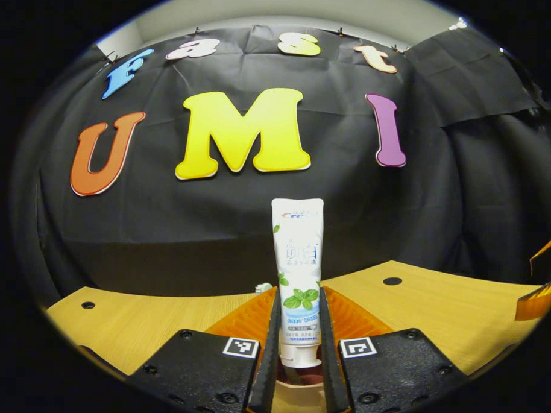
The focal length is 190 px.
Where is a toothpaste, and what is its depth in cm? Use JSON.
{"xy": [298, 214], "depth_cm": 13.0}
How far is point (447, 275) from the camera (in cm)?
36.9
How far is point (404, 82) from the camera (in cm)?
59.7
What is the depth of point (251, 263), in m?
0.419
